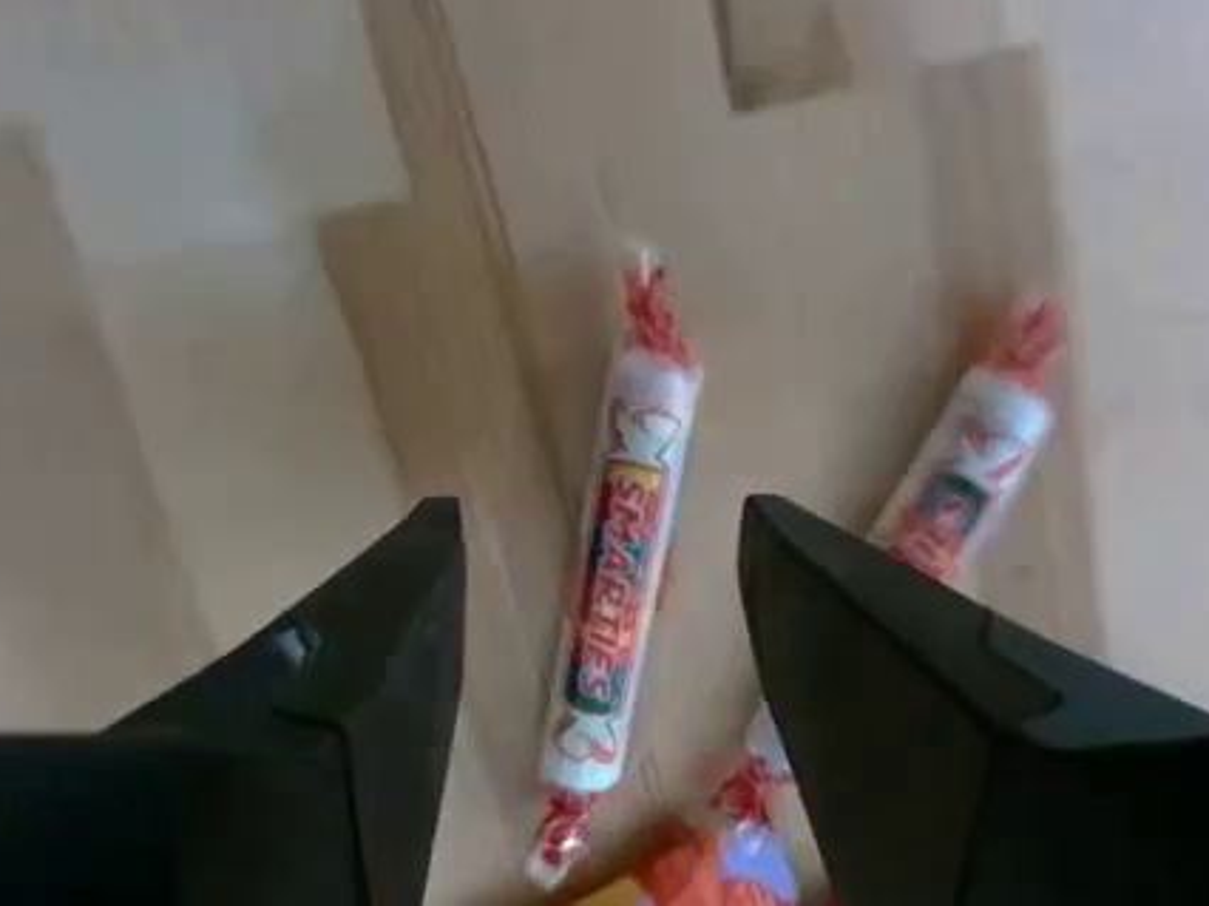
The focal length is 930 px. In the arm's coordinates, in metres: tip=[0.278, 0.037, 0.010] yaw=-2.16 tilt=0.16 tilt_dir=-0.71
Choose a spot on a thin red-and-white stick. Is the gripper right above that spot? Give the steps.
Thin red-and-white stick: at (608, 560)
Going straight down, the gripper lands at: (618, 511)
Gap right in the image ≈ -0.001 m
Gap up in the image ≈ -0.008 m
Image right, in the arm's axes = (cos(yaw), sin(yaw)) = (cos(-2.16), sin(-2.16)) = (-0.556, -0.831)
Image up, in the arm's axes = (-sin(yaw), cos(yaw)) = (0.831, -0.556)
Move = gap right × image right + gap up × image up = -0.001 × (-0.556, -0.831) + (-0.008) × (0.831, -0.556) = (-0.006, 0.005) m
Target = tip + move = (0.278, 0.037) + (-0.006, 0.005) = (0.272, 0.042) m
Distance to move = √((-0.006)² + 0.005²) = 0.008 m
Lined up (within 0.02 m)? 0.008 < 0.02, so yes
